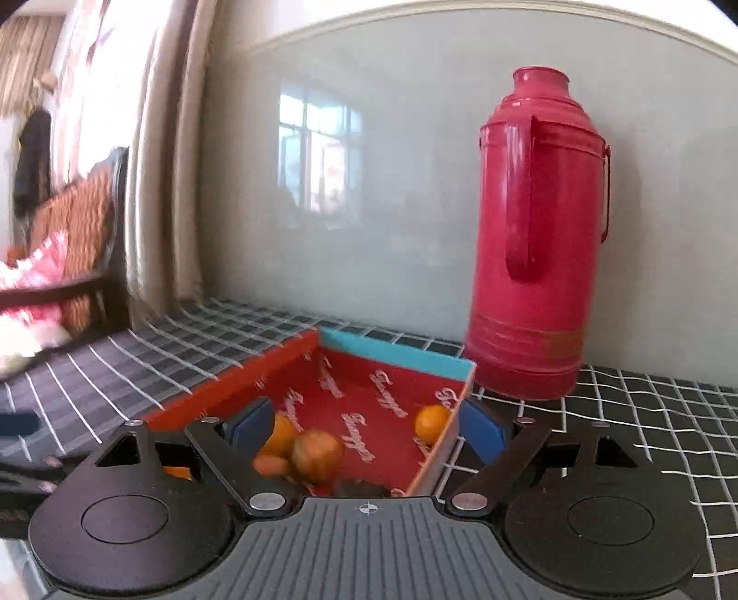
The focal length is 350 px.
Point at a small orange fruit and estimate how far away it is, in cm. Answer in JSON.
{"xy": [431, 419], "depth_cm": 25.2}
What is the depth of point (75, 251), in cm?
73.4
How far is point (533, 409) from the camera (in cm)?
30.6
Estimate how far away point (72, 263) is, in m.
0.746
